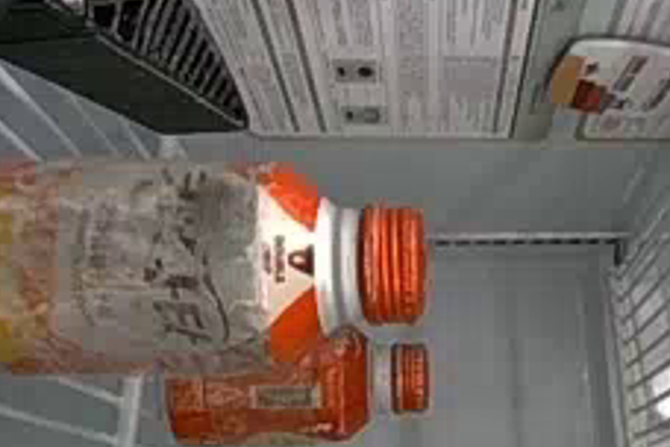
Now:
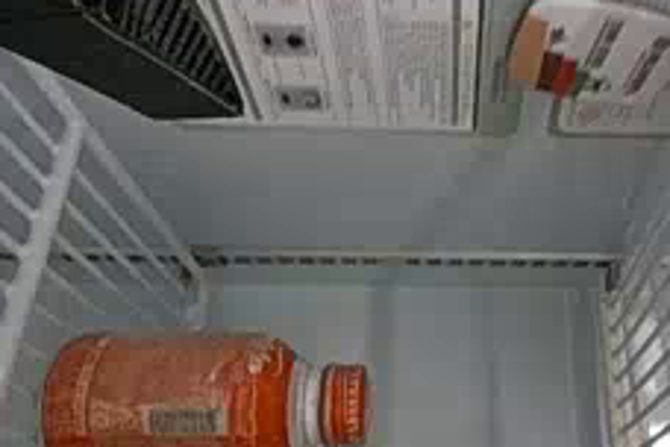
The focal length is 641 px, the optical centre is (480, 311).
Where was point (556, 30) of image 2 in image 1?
[591, 64]
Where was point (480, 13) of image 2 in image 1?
[526, 51]
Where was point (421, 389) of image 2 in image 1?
[453, 355]
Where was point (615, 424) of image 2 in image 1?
[624, 382]
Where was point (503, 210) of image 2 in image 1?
[529, 199]
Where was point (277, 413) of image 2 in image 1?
[358, 387]
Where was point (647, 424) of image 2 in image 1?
[654, 384]
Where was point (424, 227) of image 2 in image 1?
[457, 214]
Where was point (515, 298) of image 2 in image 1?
[533, 272]
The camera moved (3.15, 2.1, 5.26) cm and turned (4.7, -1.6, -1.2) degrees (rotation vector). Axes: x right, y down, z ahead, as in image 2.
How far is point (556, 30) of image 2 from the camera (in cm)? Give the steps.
Match in image 1: (591, 64)
Lens distortion: small
With the camera's turn undone = (591, 64) rotated by (-4.7, 1.6, 1.2) degrees = (611, 124)
Shift in y = 124 - 30 = 94 px
Pixels from centre = 124 - 311 = -187 px
Depth = (focal length * move down - pixels from centre * move ahead) / shift = (641 * 2.1 - (-187) * 5.26) / 94 = (1346.1 - (-983.62)) / 94 = 2329.72 / 94 = 24.8 cm
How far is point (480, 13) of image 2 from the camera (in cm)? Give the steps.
Match in image 1: (526, 51)
Lens distortion: small
With the camera's turn undone = (526, 51) rotated by (-4.7, 1.6, 1.2) degrees = (547, 111)
Shift in y = 111 - 13 = 98 px
Pixels from centre = 111 - 311 = -200 px
Depth = (focal length * move down - pixels from centre * move ahead) / shift = (641 * 2.1 - (-200) * 5.26) / 98 = (1346.1 - (-1052)) / 98 = 2398.1 / 98 = 24.5 cm
